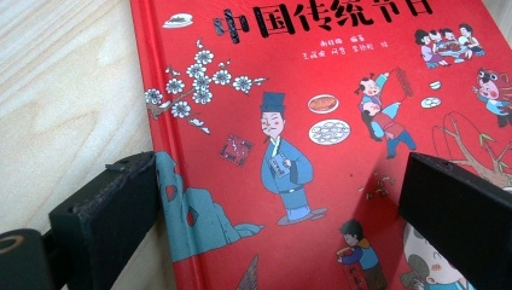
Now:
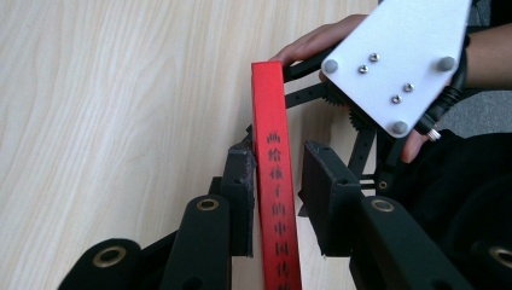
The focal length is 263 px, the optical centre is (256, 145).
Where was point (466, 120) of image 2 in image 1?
out of view
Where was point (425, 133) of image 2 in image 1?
moved
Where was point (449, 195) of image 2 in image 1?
out of view
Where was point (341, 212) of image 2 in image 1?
on the gripper
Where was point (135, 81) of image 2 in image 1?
out of view
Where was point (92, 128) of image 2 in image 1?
out of view
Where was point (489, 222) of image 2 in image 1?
out of view
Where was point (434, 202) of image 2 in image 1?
out of view
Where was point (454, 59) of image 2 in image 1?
moved
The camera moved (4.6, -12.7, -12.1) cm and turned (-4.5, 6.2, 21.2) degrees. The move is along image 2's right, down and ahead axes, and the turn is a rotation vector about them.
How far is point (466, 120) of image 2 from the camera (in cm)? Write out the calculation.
Same point in image 1: out of view, so can't triangulate
Estimated depth: about 108.9 cm
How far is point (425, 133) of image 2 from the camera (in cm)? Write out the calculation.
Same point in image 1: it moved, so can't triangulate
Estimated depth: about 16.0 cm
